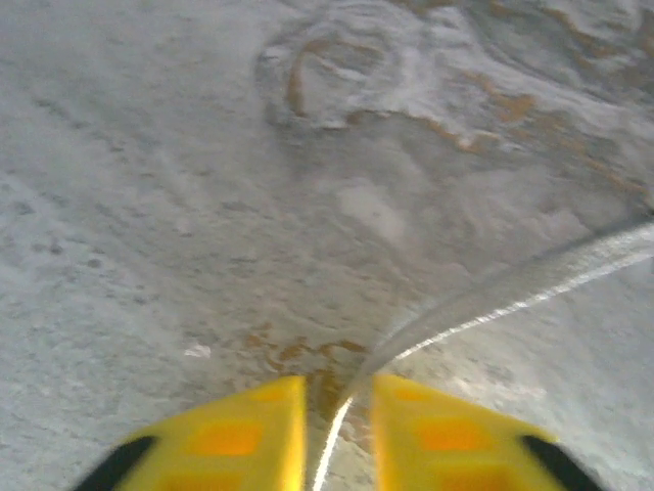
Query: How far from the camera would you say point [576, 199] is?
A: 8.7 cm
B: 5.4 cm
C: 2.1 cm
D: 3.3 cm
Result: A: 8.7 cm
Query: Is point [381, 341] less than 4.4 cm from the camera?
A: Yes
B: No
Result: B: No
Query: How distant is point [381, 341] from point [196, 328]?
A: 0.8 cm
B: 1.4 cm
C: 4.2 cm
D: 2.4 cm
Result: C: 4.2 cm
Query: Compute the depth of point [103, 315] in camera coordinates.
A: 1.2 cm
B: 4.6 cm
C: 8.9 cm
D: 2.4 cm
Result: C: 8.9 cm
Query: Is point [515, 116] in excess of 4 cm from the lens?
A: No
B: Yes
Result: B: Yes
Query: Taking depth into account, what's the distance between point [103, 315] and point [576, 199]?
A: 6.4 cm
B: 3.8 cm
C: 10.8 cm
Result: C: 10.8 cm
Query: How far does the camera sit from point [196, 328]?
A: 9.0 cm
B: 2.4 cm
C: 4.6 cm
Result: A: 9.0 cm
